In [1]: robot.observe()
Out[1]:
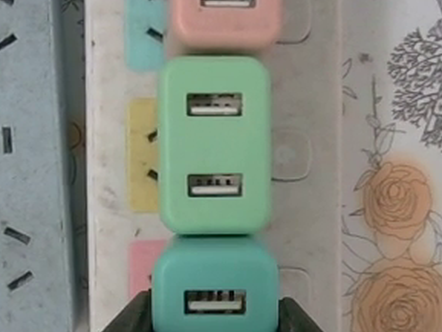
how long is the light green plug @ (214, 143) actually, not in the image 1.6 inches.
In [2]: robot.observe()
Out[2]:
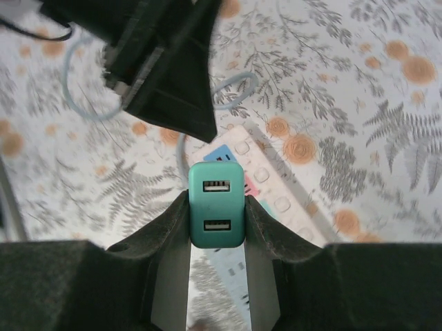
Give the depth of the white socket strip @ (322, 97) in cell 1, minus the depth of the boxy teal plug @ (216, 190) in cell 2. 2.4 inches.
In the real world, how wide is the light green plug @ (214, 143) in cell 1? 1.0 inches.
